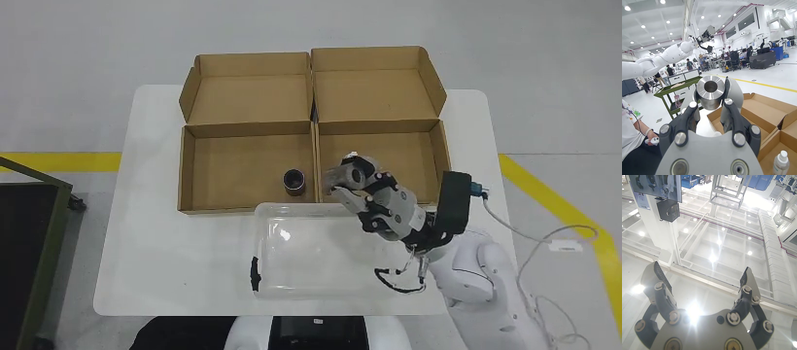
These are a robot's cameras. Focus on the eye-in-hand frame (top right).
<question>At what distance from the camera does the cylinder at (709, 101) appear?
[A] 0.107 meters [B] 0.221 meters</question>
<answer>A</answer>
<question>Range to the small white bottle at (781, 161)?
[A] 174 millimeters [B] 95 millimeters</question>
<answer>A</answer>
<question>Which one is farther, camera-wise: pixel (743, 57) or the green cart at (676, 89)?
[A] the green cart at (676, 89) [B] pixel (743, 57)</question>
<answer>B</answer>
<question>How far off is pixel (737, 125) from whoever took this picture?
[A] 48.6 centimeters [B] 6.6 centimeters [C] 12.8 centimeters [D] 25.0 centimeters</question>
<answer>B</answer>
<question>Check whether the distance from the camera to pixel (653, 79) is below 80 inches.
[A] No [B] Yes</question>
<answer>A</answer>
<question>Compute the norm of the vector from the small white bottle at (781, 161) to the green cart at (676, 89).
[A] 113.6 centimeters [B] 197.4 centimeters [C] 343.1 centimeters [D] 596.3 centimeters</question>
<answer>A</answer>
